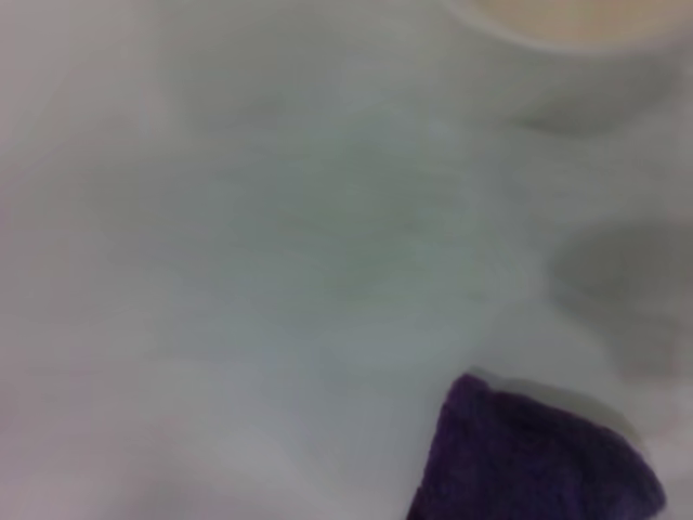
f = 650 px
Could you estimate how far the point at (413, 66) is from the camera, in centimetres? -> 21.6 centimetres.
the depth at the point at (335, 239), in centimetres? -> Approximately 21.2 centimetres.
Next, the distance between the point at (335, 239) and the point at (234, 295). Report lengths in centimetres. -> Around 3.7 centimetres, point to point.
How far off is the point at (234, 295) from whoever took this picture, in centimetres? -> Looks like 21.1 centimetres.
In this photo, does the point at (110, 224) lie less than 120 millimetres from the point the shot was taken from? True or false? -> False.
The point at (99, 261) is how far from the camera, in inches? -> It's 8.3 inches away.
